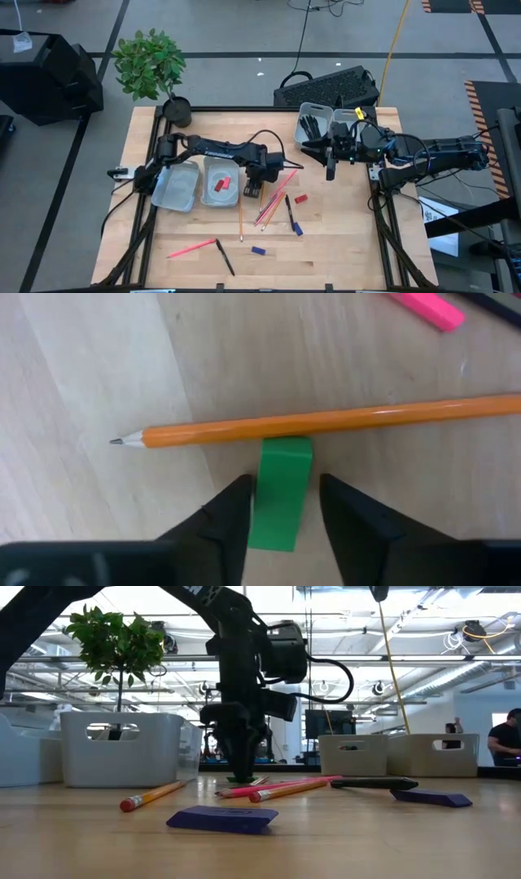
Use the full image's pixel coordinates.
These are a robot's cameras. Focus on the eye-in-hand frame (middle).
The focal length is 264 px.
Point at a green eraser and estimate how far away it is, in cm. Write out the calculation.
Location: (280, 496)
Edges: (271, 549), (289, 437)
Apparent span = √((289 − 271)² + (549 − 437)²) = 113 px
Physical span ≈ 4.3 cm
Distance from the camera = focal length × physical span / apparent span = 264 × 4.3 / 113 = 10.0 cm
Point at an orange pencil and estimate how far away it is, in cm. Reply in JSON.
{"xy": [326, 422], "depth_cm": 9.4}
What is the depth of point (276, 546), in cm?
9.9
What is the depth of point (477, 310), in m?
0.087
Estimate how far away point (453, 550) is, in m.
0.042
